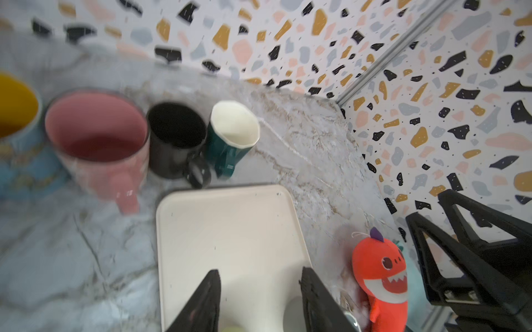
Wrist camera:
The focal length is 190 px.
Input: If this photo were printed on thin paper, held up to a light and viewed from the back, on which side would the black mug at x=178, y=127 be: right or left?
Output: Right
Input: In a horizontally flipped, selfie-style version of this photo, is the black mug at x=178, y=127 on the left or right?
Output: Right
